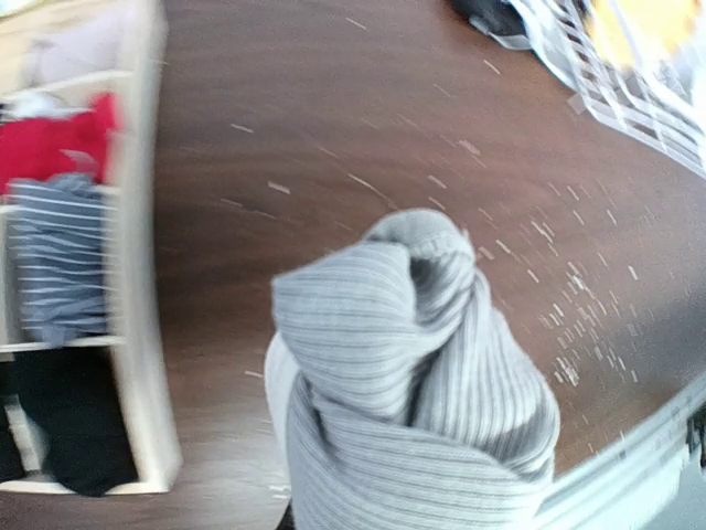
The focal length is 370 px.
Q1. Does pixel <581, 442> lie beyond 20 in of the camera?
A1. no

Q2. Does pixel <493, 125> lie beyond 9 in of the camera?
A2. yes

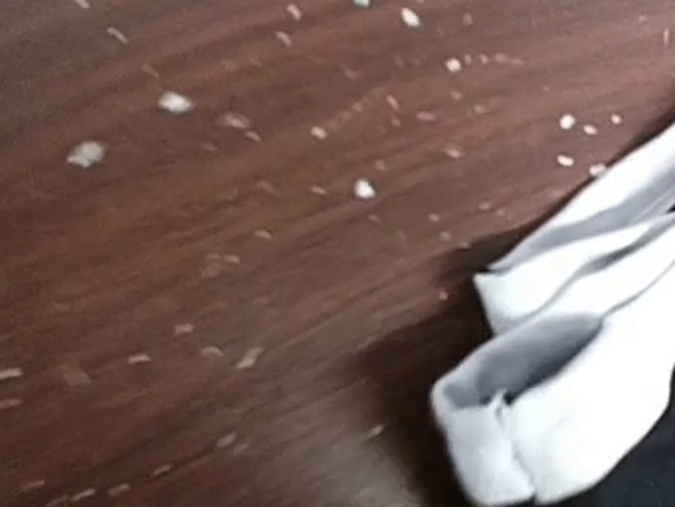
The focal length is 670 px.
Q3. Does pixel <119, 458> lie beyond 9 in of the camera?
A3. no

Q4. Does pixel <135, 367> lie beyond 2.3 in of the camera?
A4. yes

